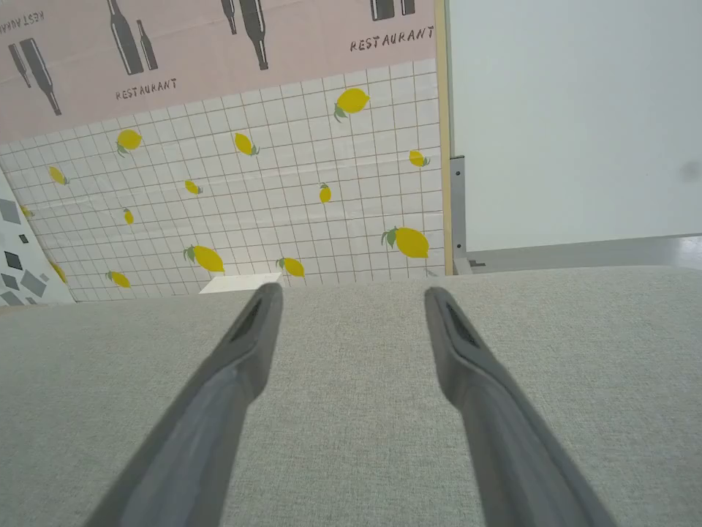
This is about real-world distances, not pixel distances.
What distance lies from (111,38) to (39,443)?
90.2 centimetres

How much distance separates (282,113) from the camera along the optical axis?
830 mm

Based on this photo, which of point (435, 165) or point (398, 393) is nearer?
point (398, 393)

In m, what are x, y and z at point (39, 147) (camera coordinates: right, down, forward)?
(-0.863, -0.321, 0.950)

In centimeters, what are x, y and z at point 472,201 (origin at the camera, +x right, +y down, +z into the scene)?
(34.0, -17.3, 102.3)

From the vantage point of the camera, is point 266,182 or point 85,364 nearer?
point 85,364

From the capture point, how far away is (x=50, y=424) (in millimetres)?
292

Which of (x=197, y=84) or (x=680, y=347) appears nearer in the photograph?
(x=680, y=347)

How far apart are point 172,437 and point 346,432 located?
20.5 centimetres

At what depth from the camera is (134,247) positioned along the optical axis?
1059 mm

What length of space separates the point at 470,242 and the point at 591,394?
863 mm

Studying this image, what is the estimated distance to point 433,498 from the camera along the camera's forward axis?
0.664 ft

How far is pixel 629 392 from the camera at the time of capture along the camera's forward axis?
24.9cm

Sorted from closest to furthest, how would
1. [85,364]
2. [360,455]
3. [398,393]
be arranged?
[360,455], [398,393], [85,364]

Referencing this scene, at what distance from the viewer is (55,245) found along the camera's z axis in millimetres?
1096

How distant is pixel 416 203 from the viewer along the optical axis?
875mm

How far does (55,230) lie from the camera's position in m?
1.072

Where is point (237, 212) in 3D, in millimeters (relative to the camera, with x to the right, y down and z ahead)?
(-302, -136, 957)

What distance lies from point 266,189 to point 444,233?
0.461 metres

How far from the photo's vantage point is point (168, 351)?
364 millimetres

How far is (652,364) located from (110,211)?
1.198m

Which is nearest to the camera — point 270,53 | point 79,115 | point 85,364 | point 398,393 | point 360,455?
point 360,455

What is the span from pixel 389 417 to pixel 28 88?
3.952ft
